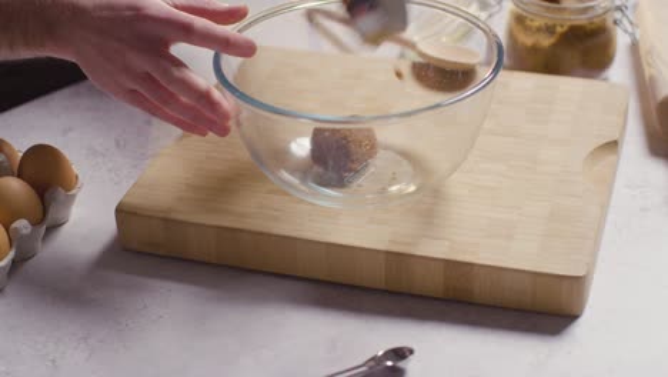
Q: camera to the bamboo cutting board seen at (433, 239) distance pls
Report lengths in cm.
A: Its depth is about 124.0 cm.
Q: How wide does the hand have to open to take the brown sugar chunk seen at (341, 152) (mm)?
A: Approximately 52 mm.
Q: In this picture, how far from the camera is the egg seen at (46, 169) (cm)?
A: Maybe 129.5 cm.
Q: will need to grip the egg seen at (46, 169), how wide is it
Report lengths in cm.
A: The egg seen at (46, 169): about 4.5 cm.
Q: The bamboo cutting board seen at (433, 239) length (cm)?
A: It's about 37.2 cm long.
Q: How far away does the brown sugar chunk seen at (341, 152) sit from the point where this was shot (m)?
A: About 1.299 m.
